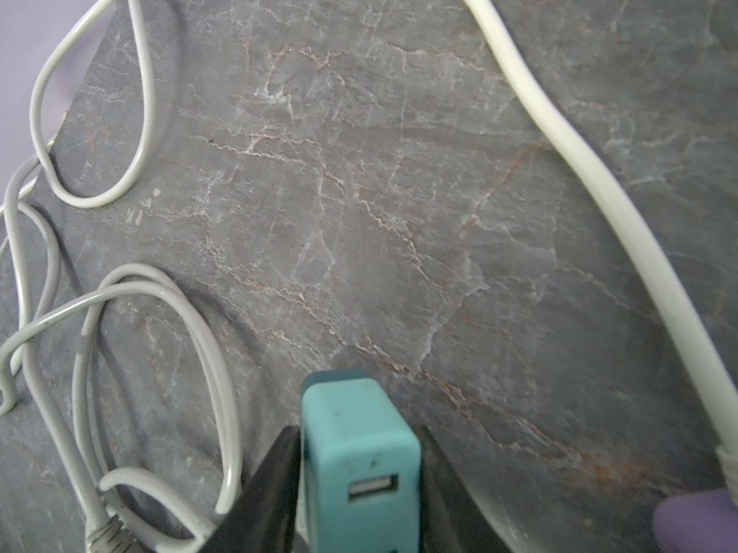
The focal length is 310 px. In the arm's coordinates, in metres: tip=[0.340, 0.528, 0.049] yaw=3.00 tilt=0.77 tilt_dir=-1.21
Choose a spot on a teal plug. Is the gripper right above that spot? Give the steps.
Teal plug: pixel (359, 458)
Spot straight below the gripper: (350, 444)
Gap right in the image ≈ 0.012 m
Gap up in the image ≈ 0.005 m, ignoring height (the point only appears below the landing spot because of the viewpoint)
Image right, in the arm's axes = (cos(yaw), sin(yaw)) = (cos(3.00), sin(3.00)) = (-0.990, 0.141)
Image up, in the arm's axes = (-sin(yaw), cos(yaw)) = (-0.141, -0.990)
Move = gap right × image right + gap up × image up = 0.012 × (-0.990, 0.141) + 0.005 × (-0.141, -0.990) = (-0.013, -0.003) m
Goal = tip + move = (0.340, 0.528) + (-0.013, -0.003) = (0.327, 0.525) m
Length of the move = √((-0.013)² + (-0.003)²) = 0.013 m
Lined up (within 0.02 m)? 0.013 < 0.02, so yes
